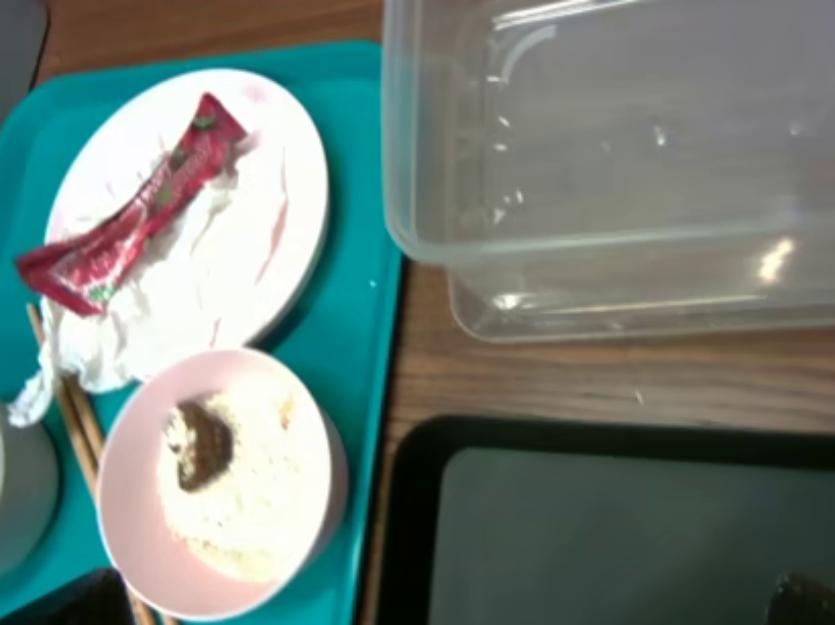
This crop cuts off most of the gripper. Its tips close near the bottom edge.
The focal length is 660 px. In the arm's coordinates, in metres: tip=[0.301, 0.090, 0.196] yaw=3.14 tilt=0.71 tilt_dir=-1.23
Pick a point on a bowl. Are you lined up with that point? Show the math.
Bowl: pixel (186, 589)
Spot straight below the gripper: (575, 552)
Error right in the picture ≈ -0.172 m
Error up in the picture ≈ -0.018 m
Picture right, in the arm's axes = (cos(yaw), sin(yaw)) = (cos(3.14), sin(3.14)) = (-1.000, 0.002)
Picture up, in the arm's axes = (-sin(yaw), cos(yaw)) = (-0.002, -1.000)
Move = error right × picture right + error up × picture up = -0.172 × (-1.000, 0.002) + (-0.018) × (-0.002, -1.000) = (0.172, 0.018) m
Target = tip + move = (0.301, 0.090) + (0.172, 0.018) = (0.473, 0.108) m
Length of the move = √(0.172² + 0.018²) = 0.173 m
Lined up (within 0.02 m)? 0.173 ≥ 0.02, so no
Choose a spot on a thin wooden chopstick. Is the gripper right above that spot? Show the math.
Thin wooden chopstick: pixel (72, 395)
Spot straight below the gripper: (575, 552)
Error right in the picture ≈ -0.281 m
Error up in the picture ≈ 0.081 m
Picture right, in the arm's axes = (cos(yaw), sin(yaw)) = (cos(3.14), sin(3.14)) = (-1.000, 0.002)
Picture up, in the arm's axes = (-sin(yaw), cos(yaw)) = (-0.002, -1.000)
Move = error right × picture right + error up × picture up = -0.281 × (-1.000, 0.002) + 0.081 × (-0.002, -1.000) = (0.281, -0.082) m
Target = tip + move = (0.301, 0.090) + (0.281, -0.082) = (0.582, 0.008) m
Length of the move = √(0.281² + (-0.082)²) = 0.293 m
Lined up (within 0.02 m)? 0.293 ≥ 0.02, so no
